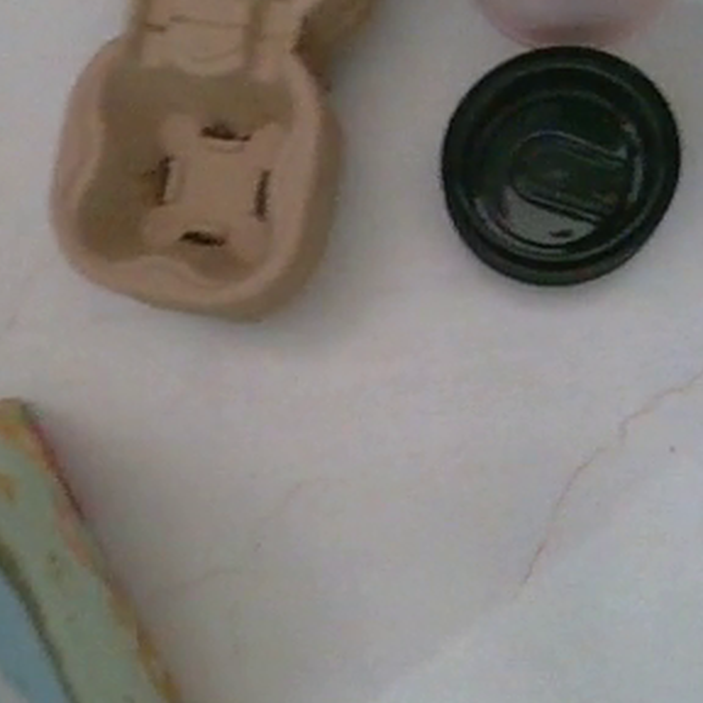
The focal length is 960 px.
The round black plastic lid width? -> About 0.088 m.
